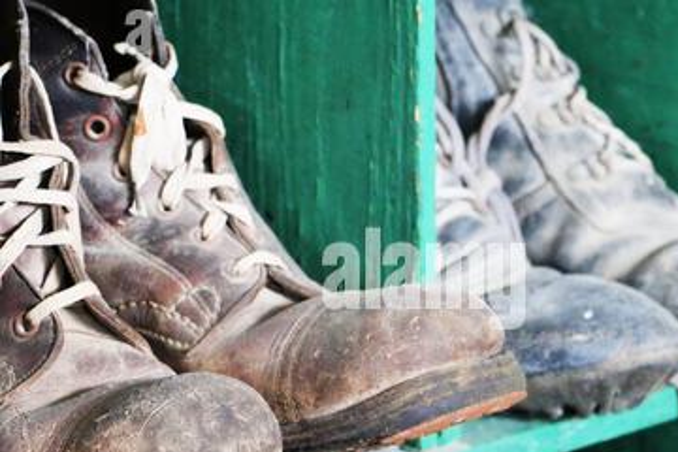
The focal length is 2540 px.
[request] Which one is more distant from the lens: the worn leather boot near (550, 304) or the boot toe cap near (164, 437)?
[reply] worn leather boot
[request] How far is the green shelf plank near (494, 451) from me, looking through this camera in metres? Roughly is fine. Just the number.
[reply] 1.5
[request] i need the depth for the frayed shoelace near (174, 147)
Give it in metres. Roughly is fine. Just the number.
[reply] 1.4
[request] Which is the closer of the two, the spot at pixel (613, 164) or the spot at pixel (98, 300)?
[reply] spot at pixel (98, 300)
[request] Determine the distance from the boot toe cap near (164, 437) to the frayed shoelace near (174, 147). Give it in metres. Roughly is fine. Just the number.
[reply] 0.2
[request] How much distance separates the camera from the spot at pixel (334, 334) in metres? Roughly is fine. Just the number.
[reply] 1.4
